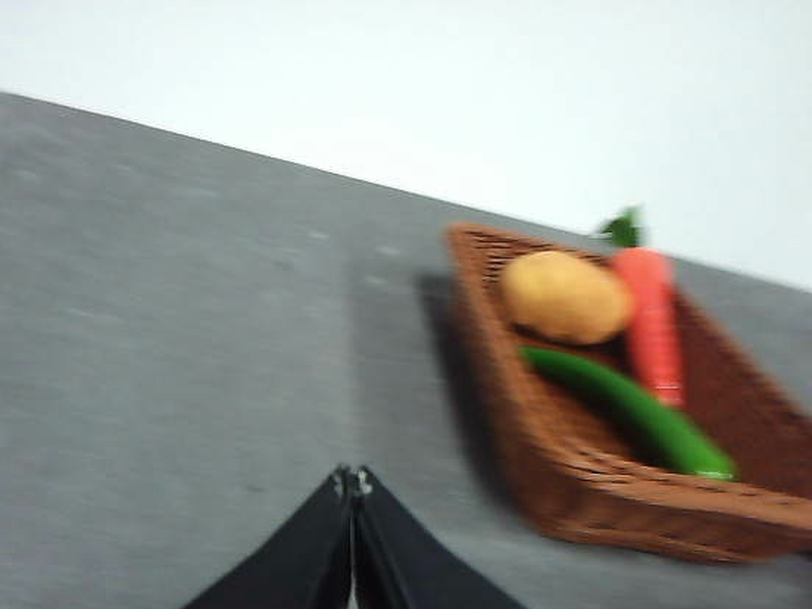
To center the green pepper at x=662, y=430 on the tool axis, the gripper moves 0.172 metres right and 0.098 metres down.
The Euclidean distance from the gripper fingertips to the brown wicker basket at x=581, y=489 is 0.181 metres.
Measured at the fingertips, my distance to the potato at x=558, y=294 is 0.365 metres.
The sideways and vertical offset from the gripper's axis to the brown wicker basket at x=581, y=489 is 0.097 metres right and 0.081 metres down.
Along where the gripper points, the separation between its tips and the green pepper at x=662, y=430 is 0.218 metres.
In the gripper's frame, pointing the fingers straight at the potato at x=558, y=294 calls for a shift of 0.142 metres right and 0.052 metres down.
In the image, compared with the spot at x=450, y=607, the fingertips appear higher.
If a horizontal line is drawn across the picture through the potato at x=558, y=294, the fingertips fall below it.
